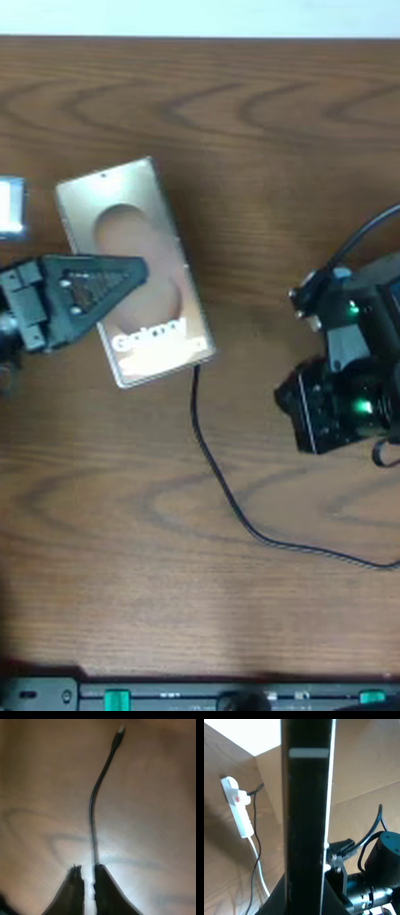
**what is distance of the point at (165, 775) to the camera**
Estimated at 24.5 cm.

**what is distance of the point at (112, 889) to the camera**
Estimated at 7.0 cm.

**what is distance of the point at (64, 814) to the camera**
Estimated at 29.4 cm.

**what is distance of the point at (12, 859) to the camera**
Estimated at 33.4 cm.

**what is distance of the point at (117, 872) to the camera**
Estimated at 26.6 cm.

